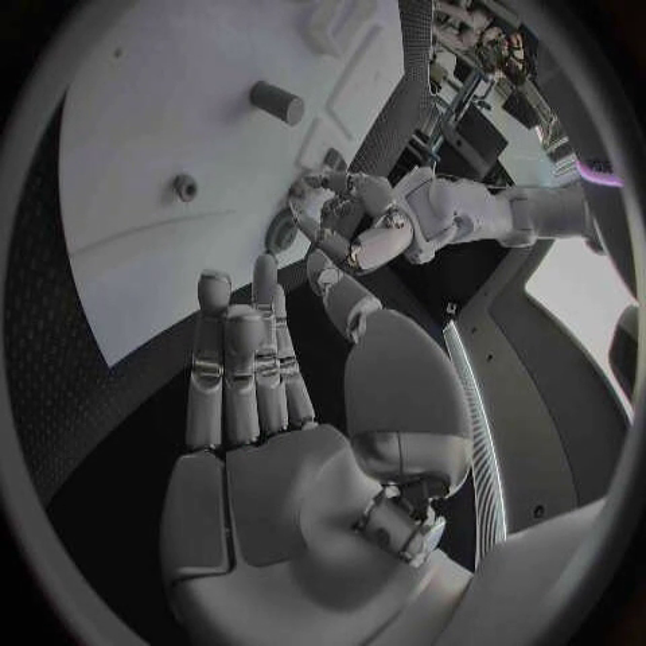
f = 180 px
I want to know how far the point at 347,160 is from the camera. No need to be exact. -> 28 cm.
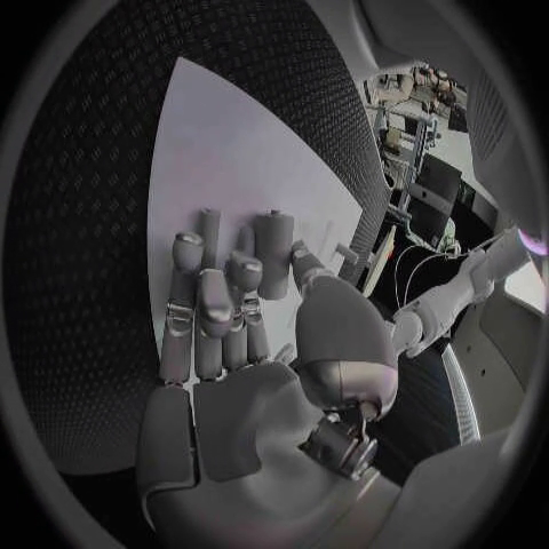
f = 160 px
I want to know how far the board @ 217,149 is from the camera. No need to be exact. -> 9 cm.
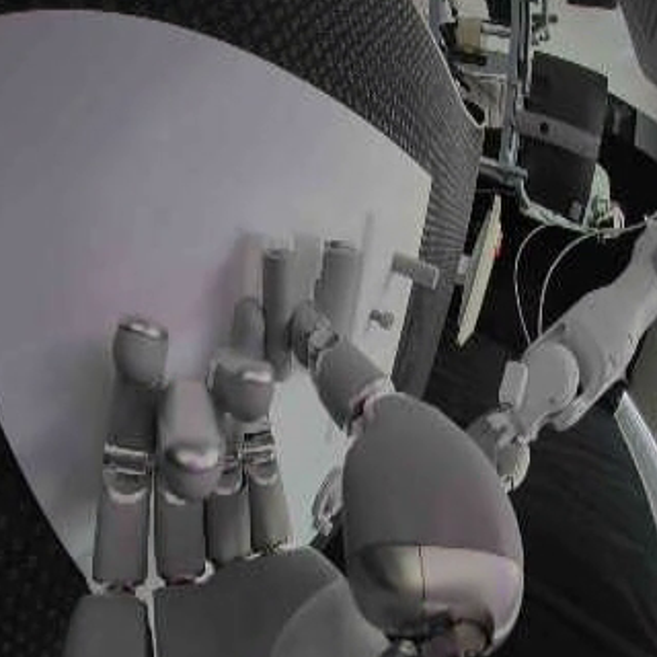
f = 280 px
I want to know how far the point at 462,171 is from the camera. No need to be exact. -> 47 cm.
